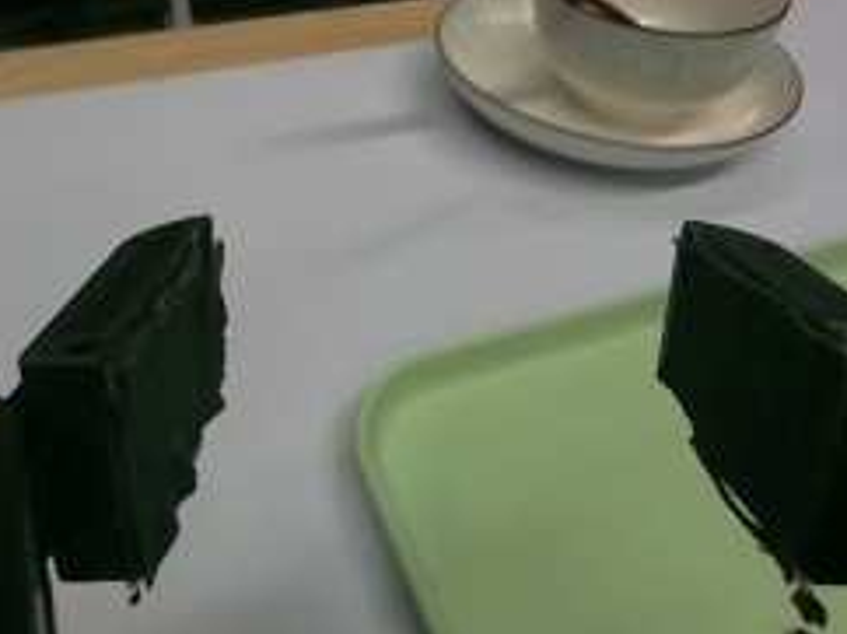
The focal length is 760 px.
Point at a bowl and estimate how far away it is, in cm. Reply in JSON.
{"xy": [645, 68], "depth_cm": 32.7}
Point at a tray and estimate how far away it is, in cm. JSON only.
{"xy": [582, 562], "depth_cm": 21.2}
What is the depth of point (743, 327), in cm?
8.5
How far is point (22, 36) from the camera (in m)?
1.75
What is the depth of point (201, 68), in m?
0.46
